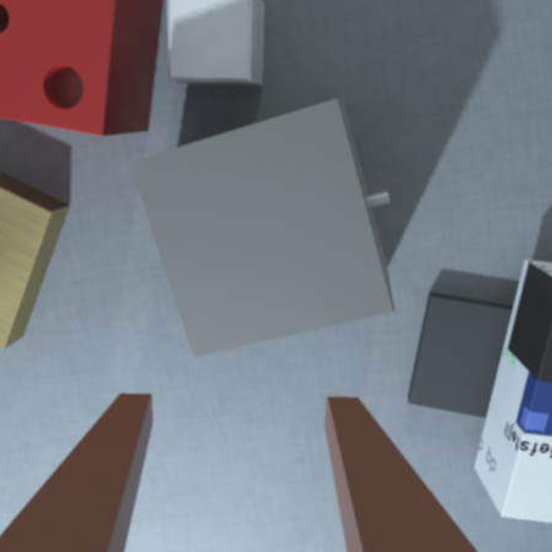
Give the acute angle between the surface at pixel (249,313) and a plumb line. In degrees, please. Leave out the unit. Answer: 90
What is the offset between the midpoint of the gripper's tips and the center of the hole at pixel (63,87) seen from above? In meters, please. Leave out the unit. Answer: 0.109
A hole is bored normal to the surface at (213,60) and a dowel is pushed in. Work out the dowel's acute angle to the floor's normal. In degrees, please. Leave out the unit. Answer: 0
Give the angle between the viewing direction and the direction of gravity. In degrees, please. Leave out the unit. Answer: 17
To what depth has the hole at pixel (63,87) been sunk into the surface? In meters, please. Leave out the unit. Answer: 0.009
